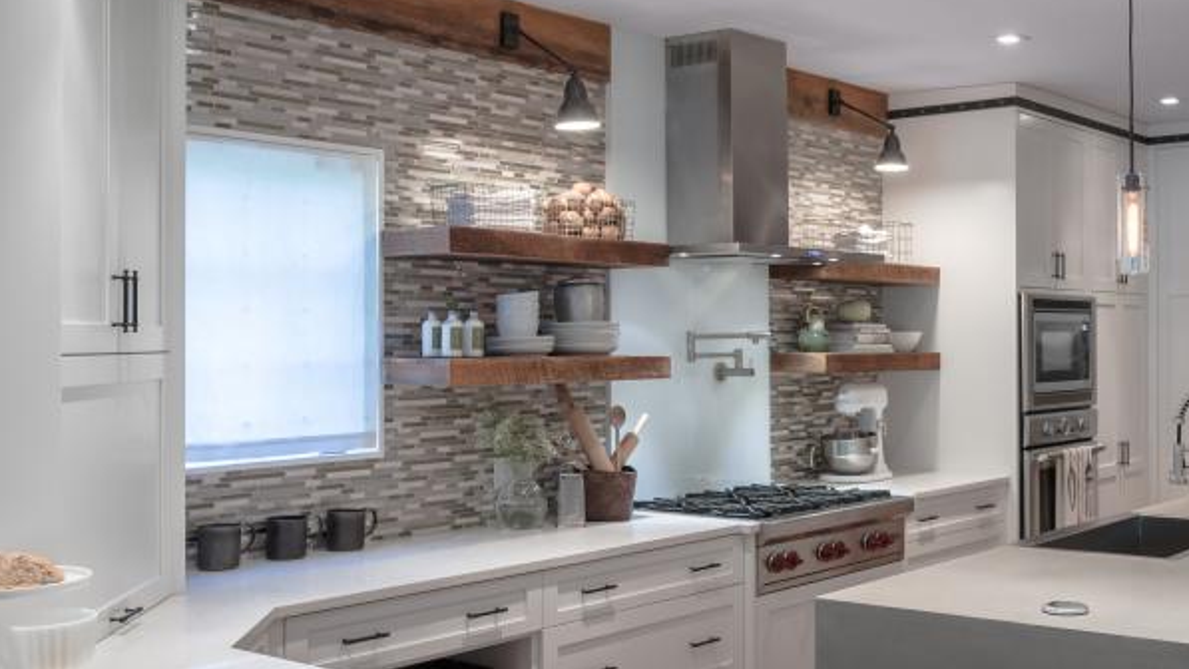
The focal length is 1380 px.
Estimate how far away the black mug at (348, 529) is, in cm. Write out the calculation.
Edges: (322, 527), (374, 527)
Real size ~ 14.6 cm
Size in the image = 374 - 322 = 52 px
Distance from the camera = focal length * real size / size in the image = 1380 * 14.6 / 52 = 387.5 cm
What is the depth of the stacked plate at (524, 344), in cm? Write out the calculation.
Edges: (485, 345), (554, 344)
Real size ~ 21.5 cm
Size in the image = sqrt((554 - 485)**2 + (345 - 344)**2) = 69 px
Distance from the camera = focal length * real size / size in the image = 1380 * 21.5 / 69 = 430.0 cm
